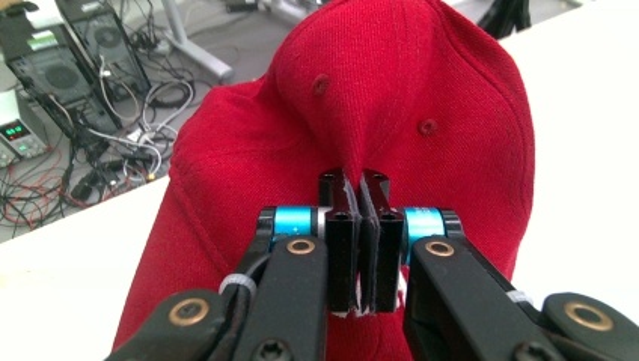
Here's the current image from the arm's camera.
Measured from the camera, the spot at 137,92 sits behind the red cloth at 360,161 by 120.9 cm.
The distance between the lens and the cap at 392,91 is 12.7 cm.
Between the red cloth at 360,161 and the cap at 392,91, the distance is 3.4 cm.
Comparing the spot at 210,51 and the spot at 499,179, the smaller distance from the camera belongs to the spot at 499,179.
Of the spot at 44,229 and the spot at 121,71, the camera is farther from the spot at 121,71.
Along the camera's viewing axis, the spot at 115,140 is 109.7 cm out.
